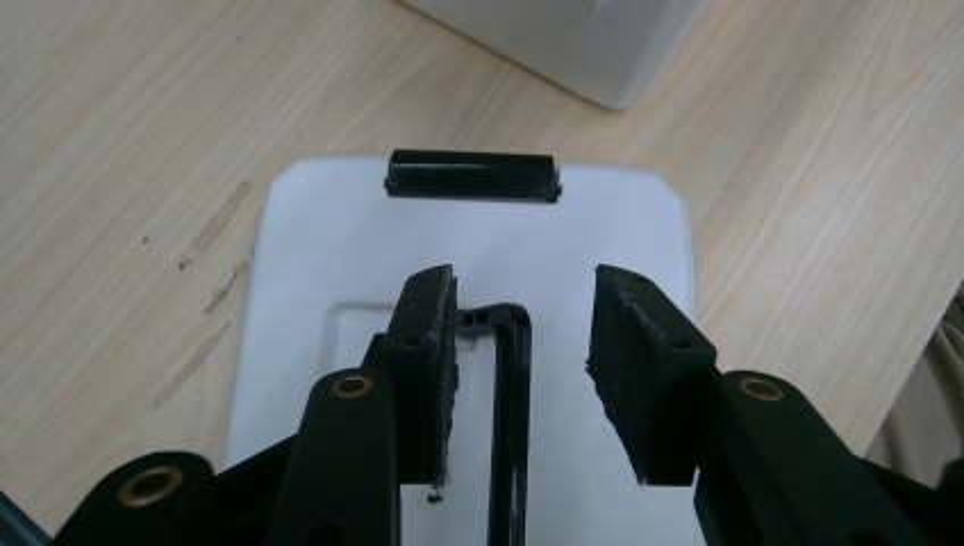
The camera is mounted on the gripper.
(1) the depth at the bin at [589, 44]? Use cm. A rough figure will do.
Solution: roughly 19 centimeters
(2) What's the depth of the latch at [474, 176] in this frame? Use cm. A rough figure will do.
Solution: roughly 20 centimeters
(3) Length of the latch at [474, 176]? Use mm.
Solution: roughly 69 millimeters
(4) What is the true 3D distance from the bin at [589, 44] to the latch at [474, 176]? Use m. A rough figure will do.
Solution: roughly 0.07 meters
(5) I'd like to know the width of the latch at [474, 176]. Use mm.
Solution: roughly 19 millimeters
